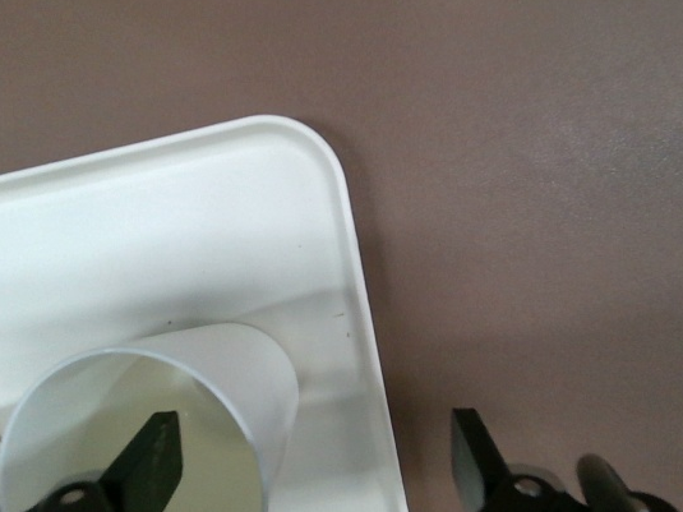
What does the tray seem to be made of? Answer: The tray seems to be made of plastic.
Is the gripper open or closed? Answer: Open
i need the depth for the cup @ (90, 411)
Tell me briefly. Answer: 0.171 m, roughly.
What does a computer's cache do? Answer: A cache keeps frequently used data close at hand so it can be accessed faster.
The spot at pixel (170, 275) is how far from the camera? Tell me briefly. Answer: It's roughly 0.214 m from the lens.
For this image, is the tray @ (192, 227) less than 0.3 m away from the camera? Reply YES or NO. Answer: YES
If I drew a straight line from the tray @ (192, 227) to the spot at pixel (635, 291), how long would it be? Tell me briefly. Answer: ~0.182 m
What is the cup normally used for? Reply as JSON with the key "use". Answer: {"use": "holding drinks"}
